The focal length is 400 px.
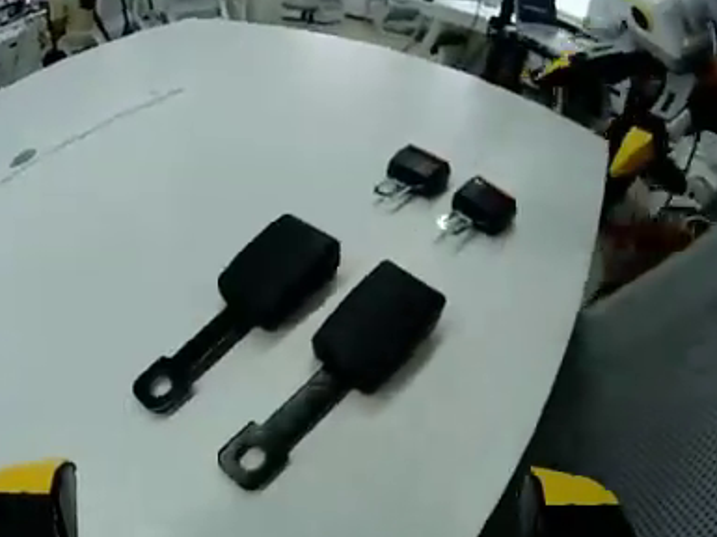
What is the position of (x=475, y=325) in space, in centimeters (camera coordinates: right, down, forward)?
(7.6, 3.6, 24.6)

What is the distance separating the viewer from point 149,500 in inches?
6.06

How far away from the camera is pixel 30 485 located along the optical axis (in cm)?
6.1

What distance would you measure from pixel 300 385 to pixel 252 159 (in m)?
0.226

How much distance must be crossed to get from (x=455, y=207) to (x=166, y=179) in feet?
0.832

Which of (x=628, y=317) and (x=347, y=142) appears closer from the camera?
(x=628, y=317)

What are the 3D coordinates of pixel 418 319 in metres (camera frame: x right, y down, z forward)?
(0.032, 0.027, 0.209)

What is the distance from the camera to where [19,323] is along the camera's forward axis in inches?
8.18

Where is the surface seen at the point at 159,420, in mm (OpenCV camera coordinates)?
(-106, 83, 184)

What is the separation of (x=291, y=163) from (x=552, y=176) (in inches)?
10.55

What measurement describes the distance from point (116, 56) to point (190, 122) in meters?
0.444

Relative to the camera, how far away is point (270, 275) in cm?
22.5

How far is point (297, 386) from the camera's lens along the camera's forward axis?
20.8cm

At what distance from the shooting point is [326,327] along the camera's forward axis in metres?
0.211

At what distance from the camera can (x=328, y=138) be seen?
379 millimetres

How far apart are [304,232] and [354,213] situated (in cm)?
7.0

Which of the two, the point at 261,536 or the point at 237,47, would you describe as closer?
the point at 261,536

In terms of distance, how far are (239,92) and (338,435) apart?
42.8 centimetres

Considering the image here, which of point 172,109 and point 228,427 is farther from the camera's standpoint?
point 172,109

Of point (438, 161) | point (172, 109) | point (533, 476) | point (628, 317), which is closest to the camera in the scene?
point (533, 476)

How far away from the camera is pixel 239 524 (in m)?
0.155

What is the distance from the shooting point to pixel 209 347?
21.6 centimetres

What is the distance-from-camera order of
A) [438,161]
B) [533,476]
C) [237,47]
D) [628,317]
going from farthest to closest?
[237,47], [438,161], [628,317], [533,476]
